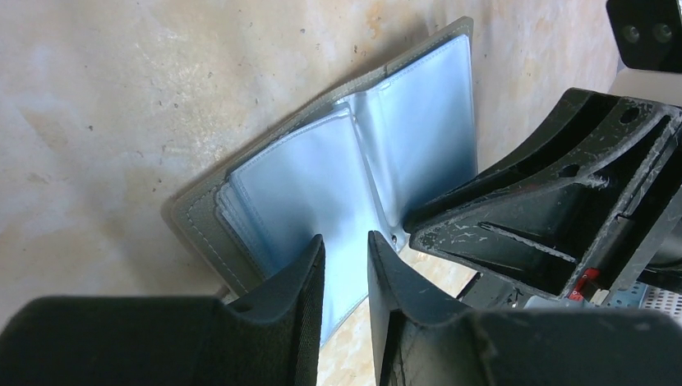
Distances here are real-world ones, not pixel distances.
The estimated distance from the spot at pixel (x=578, y=202) to the spot at pixel (x=351, y=356) is 142 mm.
The actual distance between the spot at pixel (x=141, y=161) and the spot at pixel (x=496, y=105) is close to 235 mm.
From the lens, the spot at pixel (x=310, y=210) is about 146 mm away.
The spot at pixel (x=578, y=202) lies at roughly 170 mm from the camera.
The actual distance between the spot at pixel (x=286, y=355) and the spot at pixel (x=290, y=360) is close to 6 mm.
The depth of the spot at pixel (x=496, y=105) is 255 mm.
The distance between the camera and the spot at pixel (x=351, y=356) comes out to 195 mm.
